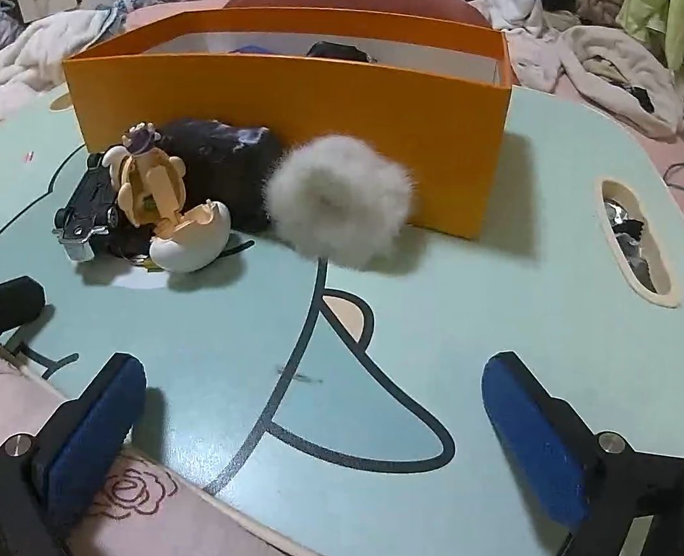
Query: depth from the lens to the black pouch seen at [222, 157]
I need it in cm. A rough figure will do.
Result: It's about 15 cm away.
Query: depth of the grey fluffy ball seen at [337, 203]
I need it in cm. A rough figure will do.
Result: It's about 14 cm away.
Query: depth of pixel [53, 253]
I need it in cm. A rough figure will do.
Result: It's about 16 cm away.
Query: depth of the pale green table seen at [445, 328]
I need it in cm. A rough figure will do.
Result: It's about 13 cm away.
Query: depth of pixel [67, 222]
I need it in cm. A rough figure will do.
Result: It's about 14 cm away.
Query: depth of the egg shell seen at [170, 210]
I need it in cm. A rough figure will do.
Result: It's about 14 cm away.
